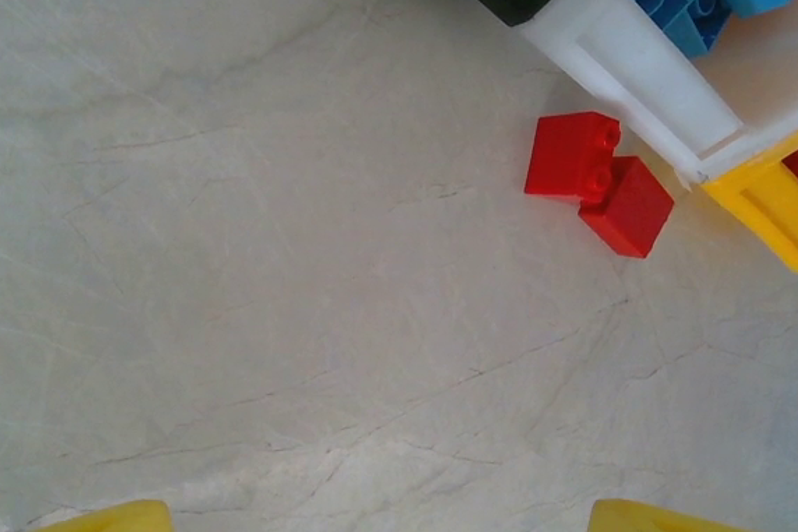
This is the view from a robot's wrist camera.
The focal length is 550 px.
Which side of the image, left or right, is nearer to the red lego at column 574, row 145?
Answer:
right
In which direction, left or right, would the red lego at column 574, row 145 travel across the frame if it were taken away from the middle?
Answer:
right
